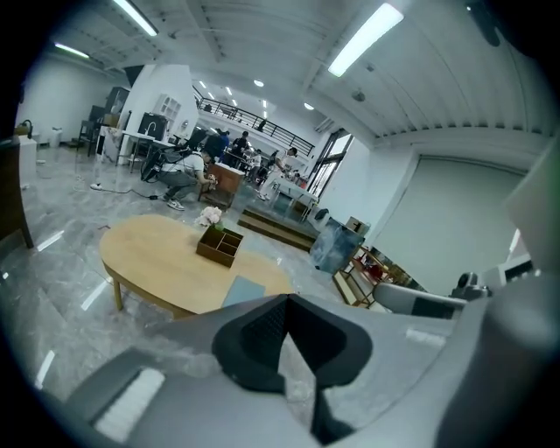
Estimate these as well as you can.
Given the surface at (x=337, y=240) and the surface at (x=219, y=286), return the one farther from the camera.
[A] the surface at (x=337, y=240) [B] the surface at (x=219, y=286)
[A] the surface at (x=337, y=240)
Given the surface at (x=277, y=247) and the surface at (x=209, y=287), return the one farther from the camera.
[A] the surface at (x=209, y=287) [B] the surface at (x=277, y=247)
[B] the surface at (x=277, y=247)
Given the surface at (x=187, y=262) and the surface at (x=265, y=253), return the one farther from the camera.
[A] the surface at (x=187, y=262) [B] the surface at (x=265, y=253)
[B] the surface at (x=265, y=253)
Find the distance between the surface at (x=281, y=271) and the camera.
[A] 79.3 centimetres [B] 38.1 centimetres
[A] 79.3 centimetres
